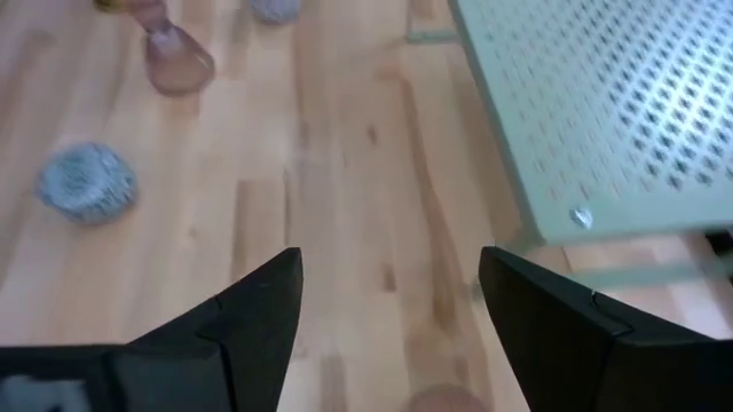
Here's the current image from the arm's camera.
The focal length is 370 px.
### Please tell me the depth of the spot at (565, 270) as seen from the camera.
Roughly 30.2 cm from the viewpoint.

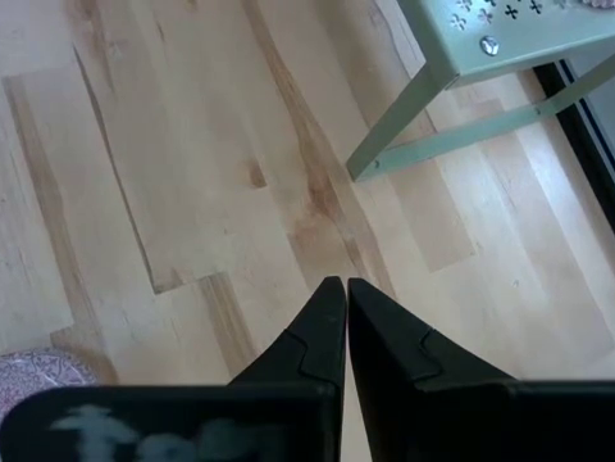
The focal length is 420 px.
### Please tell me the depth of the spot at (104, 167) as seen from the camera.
Roughly 25.4 cm from the viewpoint.

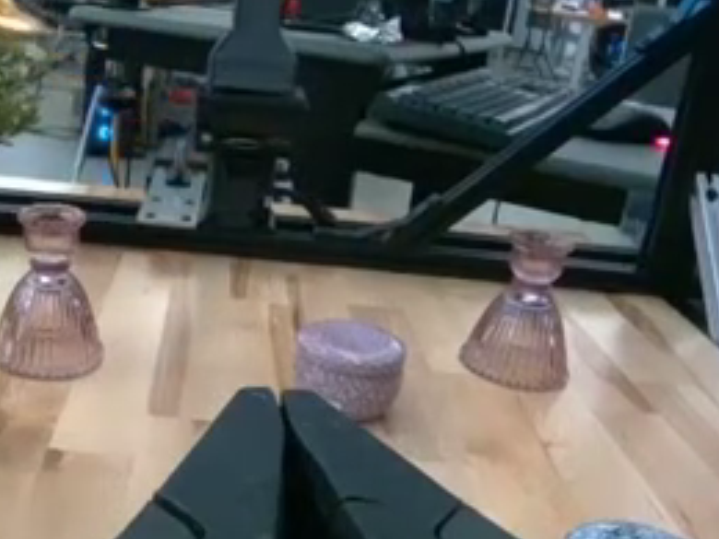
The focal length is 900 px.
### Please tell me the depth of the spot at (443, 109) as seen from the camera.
Roughly 96.3 cm from the viewpoint.

